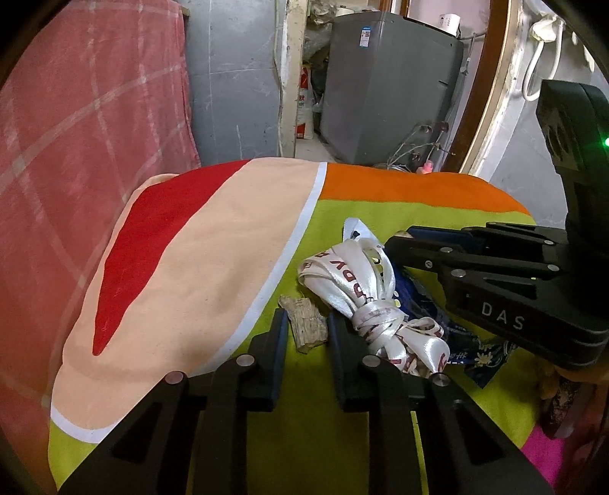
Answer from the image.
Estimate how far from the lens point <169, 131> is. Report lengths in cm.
Approx. 26.6 cm.
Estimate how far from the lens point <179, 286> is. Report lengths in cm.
Approx. 11.0 cm.
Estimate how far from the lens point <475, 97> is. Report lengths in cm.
Approx. 53.0 cm.
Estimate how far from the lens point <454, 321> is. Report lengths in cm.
Approx. 12.0 cm.
